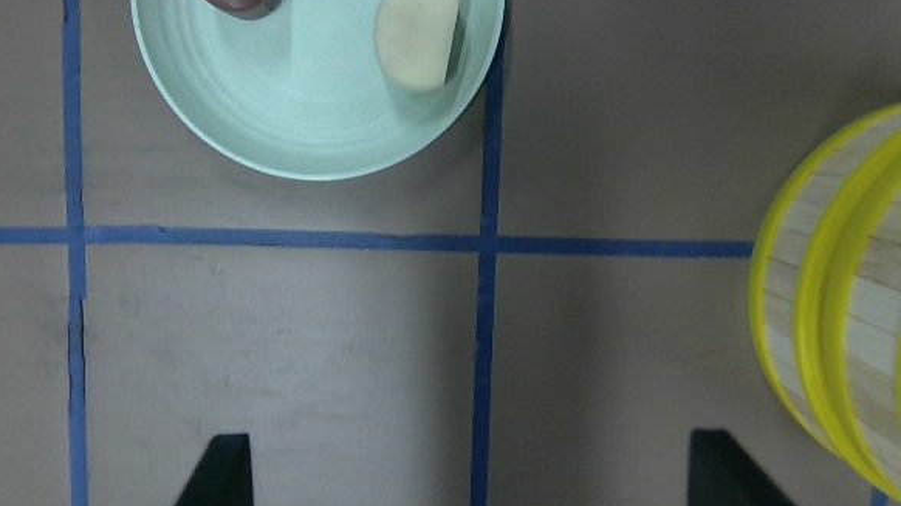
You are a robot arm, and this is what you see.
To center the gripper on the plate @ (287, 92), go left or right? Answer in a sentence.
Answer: I'm going with left.
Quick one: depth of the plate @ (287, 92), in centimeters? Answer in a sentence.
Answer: That's 40.8 cm.
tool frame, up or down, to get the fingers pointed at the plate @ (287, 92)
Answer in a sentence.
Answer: It's up in the gripper's frame.
